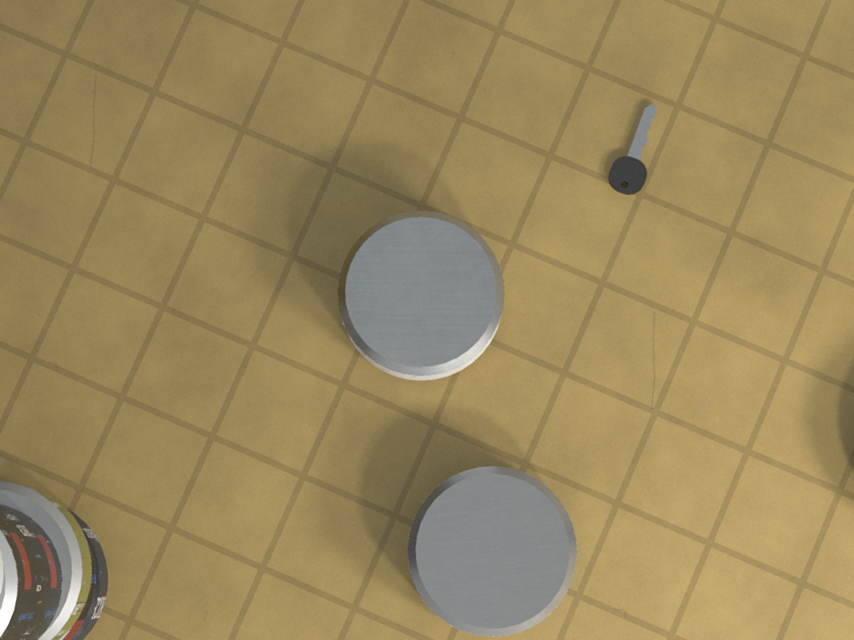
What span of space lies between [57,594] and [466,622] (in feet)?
0.681

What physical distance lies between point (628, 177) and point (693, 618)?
23.2 centimetres

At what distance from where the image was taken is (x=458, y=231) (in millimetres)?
1025

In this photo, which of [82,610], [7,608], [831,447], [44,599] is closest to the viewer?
[7,608]

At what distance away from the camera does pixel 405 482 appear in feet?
3.427

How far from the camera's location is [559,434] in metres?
1.047

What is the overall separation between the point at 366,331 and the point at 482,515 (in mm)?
110

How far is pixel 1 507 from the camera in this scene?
90.5 cm

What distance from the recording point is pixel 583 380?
3.447 ft

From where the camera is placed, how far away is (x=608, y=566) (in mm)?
1039

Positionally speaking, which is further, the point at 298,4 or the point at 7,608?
the point at 298,4

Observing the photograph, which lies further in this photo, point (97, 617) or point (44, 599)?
point (97, 617)

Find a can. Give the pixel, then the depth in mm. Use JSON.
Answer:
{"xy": [420, 295], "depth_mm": 1021}

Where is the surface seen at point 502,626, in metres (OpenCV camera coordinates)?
(0.038, 0.152, 1.001)

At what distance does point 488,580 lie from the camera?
100.4 cm

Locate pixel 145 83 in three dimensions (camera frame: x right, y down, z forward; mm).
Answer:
(-150, -126, 1071)

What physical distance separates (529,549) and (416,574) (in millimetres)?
58

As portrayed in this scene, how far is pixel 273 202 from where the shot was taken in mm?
1063
